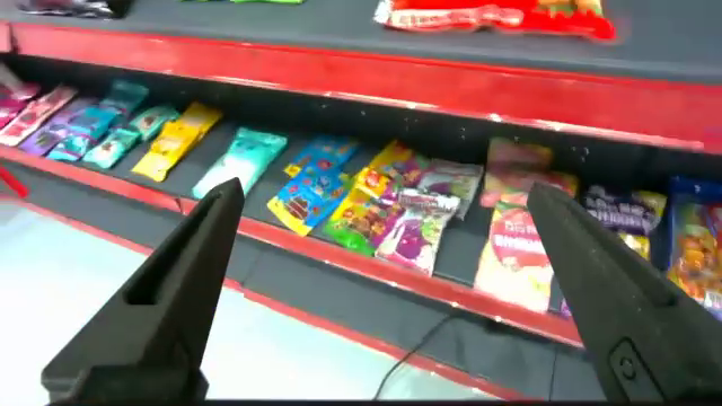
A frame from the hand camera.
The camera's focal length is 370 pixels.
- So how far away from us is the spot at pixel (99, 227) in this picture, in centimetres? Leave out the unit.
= 125.2
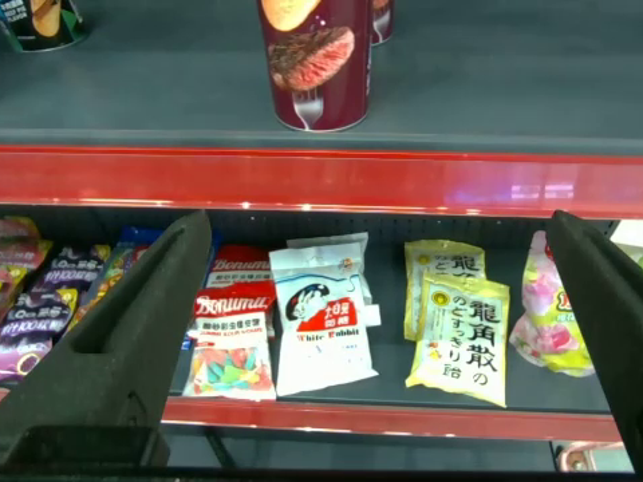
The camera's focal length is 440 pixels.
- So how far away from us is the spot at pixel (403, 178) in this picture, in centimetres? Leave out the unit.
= 27.0
